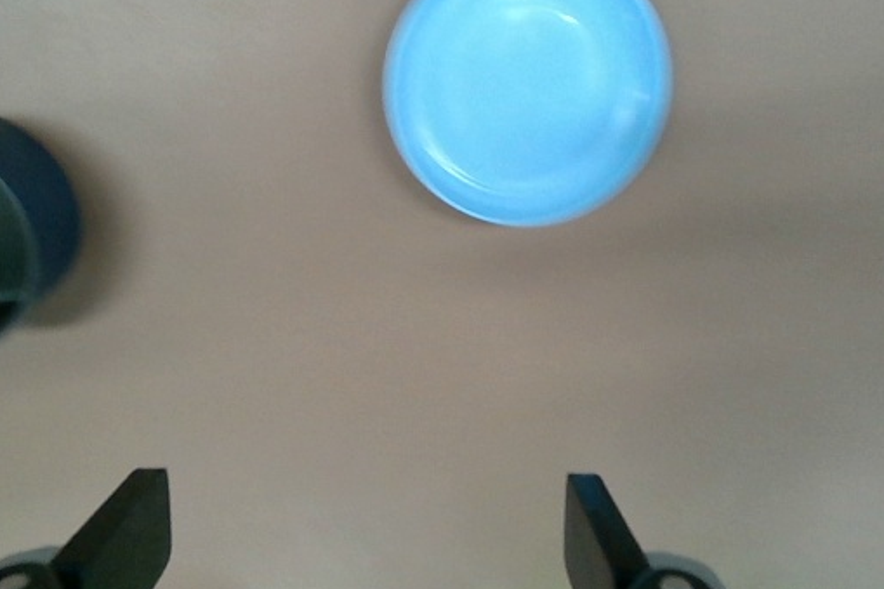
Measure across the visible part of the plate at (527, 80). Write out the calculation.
Actual span: about 20.4 cm
Edges: (384, 82), (669, 82)
Span in pixels = 669 - 384 = 285 px
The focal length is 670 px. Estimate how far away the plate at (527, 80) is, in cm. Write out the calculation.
Distance = focal length * actual span / span in pixels = 670 * 20.4 / 285 = 48.0 cm
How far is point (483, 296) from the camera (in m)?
0.552
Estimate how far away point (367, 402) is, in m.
0.582
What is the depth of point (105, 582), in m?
0.119
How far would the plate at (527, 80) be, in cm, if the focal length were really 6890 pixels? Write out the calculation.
Distance = focal length * actual span / span in pixels = 6890 * 20.4 / 285 = 493.2 cm
